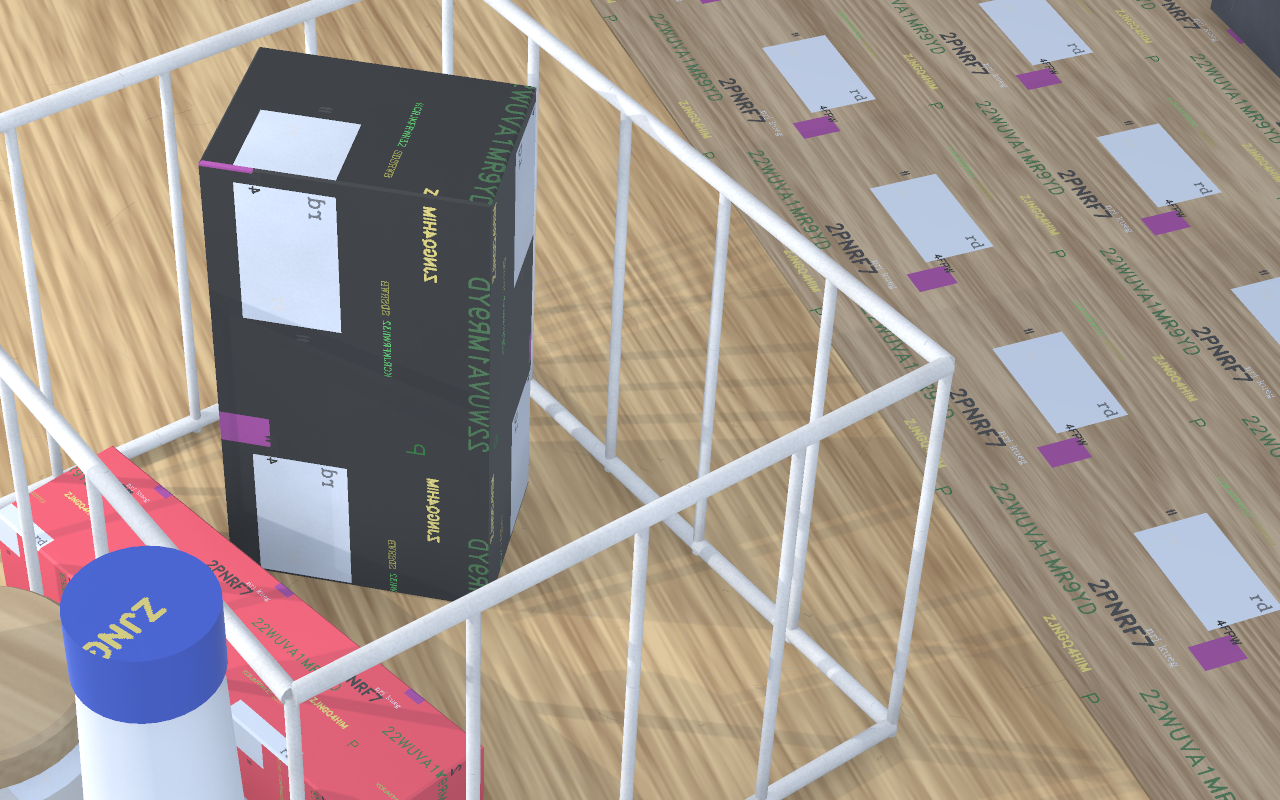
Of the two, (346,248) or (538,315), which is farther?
(538,315)

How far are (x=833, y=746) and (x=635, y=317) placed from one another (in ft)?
0.732

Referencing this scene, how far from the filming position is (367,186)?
812 mm

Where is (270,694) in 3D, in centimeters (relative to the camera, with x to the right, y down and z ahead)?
(-11.4, 9.1, 83.7)

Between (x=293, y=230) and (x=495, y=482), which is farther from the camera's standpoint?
(x=495, y=482)

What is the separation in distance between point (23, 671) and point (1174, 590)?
1.280 m

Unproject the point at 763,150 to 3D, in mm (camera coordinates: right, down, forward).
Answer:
(103, -209, 2273)

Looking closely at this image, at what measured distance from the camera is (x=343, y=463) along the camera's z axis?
89.0 centimetres

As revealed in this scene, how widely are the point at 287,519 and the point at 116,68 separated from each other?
0.314 metres

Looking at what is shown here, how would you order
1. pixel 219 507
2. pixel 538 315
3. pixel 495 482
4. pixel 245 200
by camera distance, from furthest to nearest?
pixel 538 315 > pixel 219 507 > pixel 495 482 > pixel 245 200

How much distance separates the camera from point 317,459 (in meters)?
0.891

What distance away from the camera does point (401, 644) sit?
690mm

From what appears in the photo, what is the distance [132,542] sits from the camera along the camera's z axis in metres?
0.884

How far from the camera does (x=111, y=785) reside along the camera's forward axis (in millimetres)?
521

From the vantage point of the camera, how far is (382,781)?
0.813 m

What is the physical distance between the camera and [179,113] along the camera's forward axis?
1.127 m

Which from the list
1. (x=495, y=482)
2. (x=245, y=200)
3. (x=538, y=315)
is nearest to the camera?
(x=245, y=200)

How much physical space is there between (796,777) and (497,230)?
199 millimetres

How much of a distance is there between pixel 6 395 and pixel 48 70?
40.4 centimetres

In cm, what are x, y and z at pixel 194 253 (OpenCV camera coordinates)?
(-17.4, -5.7, 105.9)

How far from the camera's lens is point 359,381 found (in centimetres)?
86.5

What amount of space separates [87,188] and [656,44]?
1337mm
